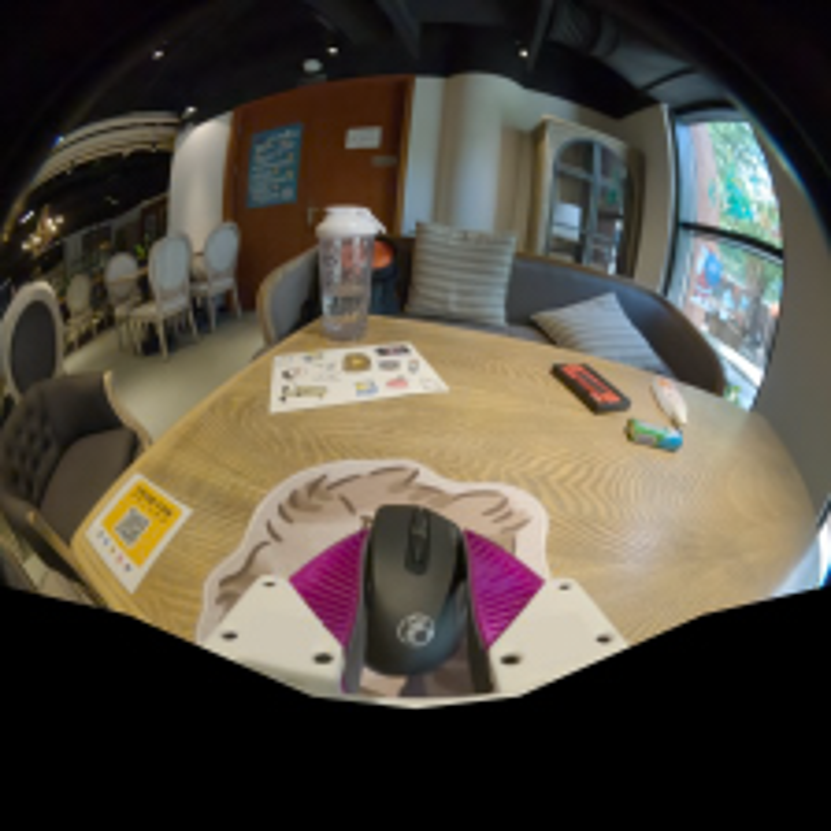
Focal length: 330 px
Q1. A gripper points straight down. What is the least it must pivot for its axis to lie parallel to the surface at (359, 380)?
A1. 89 deg

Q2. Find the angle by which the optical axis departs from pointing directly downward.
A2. 55 deg

